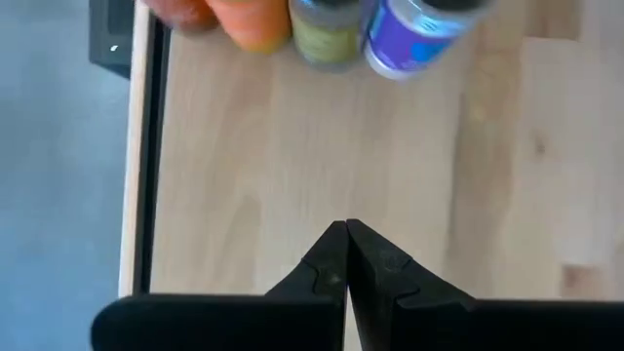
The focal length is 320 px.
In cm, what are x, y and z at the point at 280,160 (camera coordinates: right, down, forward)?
(-2.2, -1.2, 20.9)

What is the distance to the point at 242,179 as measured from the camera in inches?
8.24

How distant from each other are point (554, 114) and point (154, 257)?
0.319m

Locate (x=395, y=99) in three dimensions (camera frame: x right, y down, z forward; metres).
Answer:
(0.054, -0.052, 0.208)

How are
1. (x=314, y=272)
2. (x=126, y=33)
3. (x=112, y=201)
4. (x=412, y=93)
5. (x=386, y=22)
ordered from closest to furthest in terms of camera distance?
(x=314, y=272), (x=386, y=22), (x=412, y=93), (x=126, y=33), (x=112, y=201)

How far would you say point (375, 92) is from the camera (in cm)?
20.8

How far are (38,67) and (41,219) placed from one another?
51.1 cm

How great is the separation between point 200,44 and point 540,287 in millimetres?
315

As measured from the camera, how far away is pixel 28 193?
1.051 meters

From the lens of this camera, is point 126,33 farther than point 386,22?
Yes

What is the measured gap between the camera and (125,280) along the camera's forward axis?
0.765ft

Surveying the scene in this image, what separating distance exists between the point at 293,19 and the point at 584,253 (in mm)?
282

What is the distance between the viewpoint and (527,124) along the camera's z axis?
0.250m

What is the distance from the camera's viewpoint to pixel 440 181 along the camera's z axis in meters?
0.209

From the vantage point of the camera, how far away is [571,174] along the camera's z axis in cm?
25.0

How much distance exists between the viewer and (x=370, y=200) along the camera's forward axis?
20.9cm

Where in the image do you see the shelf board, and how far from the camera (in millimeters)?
[292, 146], 209 millimeters

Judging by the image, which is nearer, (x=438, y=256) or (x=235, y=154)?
(x=235, y=154)
